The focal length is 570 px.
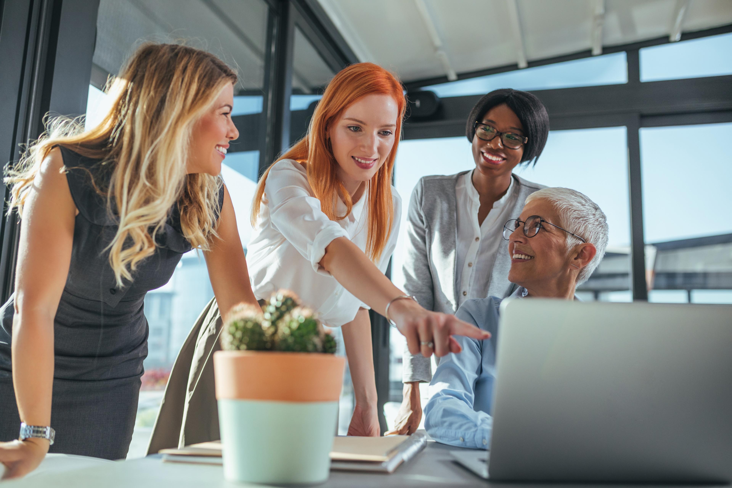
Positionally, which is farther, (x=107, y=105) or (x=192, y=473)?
(x=107, y=105)

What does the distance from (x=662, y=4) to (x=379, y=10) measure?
65.9 inches

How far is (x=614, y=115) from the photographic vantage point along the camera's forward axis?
3.62 meters

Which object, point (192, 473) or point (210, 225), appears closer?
point (192, 473)

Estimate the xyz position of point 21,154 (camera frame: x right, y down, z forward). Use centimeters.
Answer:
(-84, -22, 139)

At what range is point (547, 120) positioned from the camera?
2018 mm

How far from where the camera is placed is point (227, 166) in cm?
248

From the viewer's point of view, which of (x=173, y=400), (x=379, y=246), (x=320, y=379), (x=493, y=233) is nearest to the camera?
(x=320, y=379)

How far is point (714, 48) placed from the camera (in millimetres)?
3586

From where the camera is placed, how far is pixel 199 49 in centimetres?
118

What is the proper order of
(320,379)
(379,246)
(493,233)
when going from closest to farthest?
(320,379) < (379,246) < (493,233)

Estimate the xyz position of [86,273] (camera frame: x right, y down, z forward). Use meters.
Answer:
(-0.53, 0.06, 1.08)

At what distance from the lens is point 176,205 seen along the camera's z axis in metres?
1.14

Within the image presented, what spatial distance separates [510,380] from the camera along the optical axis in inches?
22.7

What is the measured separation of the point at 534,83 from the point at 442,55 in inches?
26.8

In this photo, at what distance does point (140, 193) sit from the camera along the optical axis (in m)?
1.02

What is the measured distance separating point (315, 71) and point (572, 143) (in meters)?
1.70

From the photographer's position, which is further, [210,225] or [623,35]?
[623,35]

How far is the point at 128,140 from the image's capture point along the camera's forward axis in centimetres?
105

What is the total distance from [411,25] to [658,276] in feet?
6.98

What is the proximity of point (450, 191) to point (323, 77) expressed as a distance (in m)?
1.76

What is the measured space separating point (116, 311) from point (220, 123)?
45 cm

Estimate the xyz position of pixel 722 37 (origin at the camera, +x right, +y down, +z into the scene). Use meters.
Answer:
(2.24, -1.30, 3.59)
